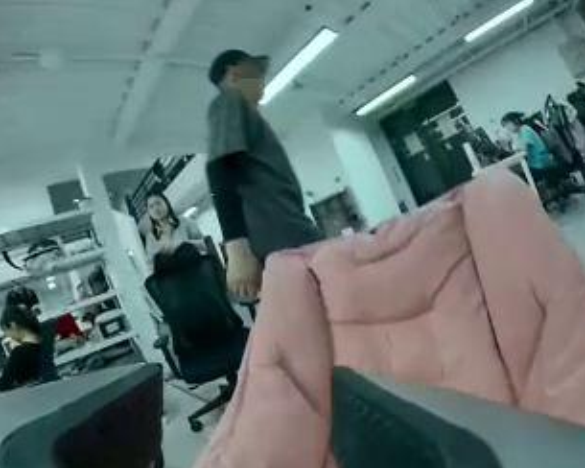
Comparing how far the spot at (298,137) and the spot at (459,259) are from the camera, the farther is the spot at (298,137).
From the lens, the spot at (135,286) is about 2.89 metres away.
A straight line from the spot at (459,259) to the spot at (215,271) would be 1.63 metres long.
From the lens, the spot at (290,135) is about 5.28 metres away.
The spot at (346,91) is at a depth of 4.78 metres.
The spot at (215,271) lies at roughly 1.93 metres from the camera.
